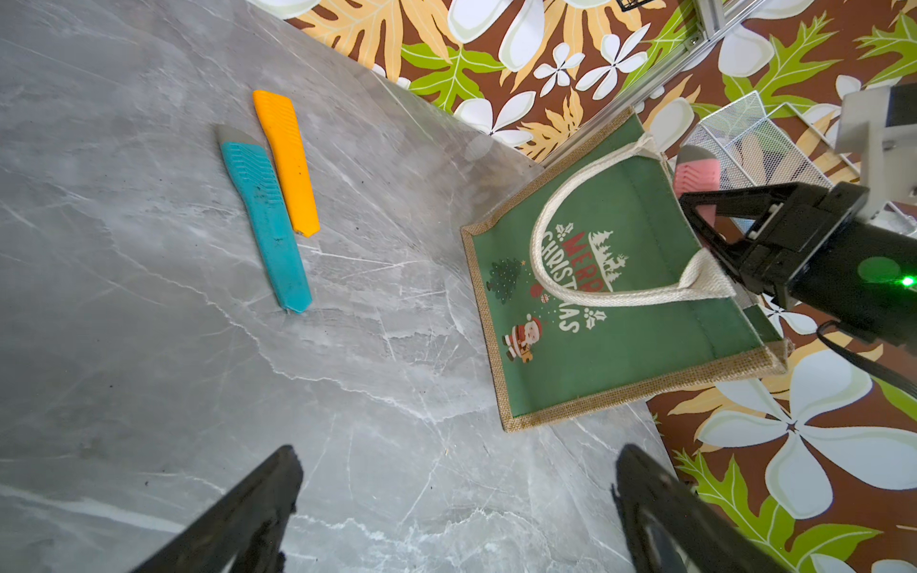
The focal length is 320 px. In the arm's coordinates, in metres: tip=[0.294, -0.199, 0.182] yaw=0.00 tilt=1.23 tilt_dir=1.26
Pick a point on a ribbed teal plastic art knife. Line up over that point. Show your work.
Ribbed teal plastic art knife: at (250, 168)
Where the gripper would land: (275, 505)
Gap right in the picture ≈ -0.096 m
Gap up in the picture ≈ 0.211 m
Picture right, in the arm's axes = (cos(yaw), sin(yaw)) = (cos(0.00), sin(0.00)) = (1.000, 0.000)
Picture up, in the arm's axes = (-sin(yaw), cos(yaw)) = (0.000, 1.000)
Move = gap right × picture right + gap up × picture up = -0.096 × (1.000, 0.000) + 0.211 × (0.000, 1.000) = (-0.096, 0.211) m
New position = tip + move = (0.294, -0.199) + (-0.096, 0.211) = (0.198, 0.012) m
Length of the move = √((-0.096)² + 0.211²) = 0.232 m
Already lined up (within 0.02 m)? 0.232 ≥ 0.02, so no
